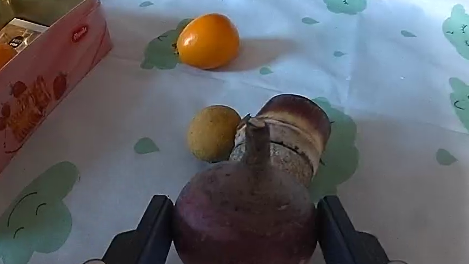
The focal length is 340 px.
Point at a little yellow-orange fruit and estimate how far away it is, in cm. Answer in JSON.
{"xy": [207, 44], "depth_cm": 20.4}
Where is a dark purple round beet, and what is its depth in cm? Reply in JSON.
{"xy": [243, 222], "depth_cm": 9.7}
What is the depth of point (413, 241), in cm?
13.0
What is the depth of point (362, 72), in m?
0.216
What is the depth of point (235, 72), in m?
0.217
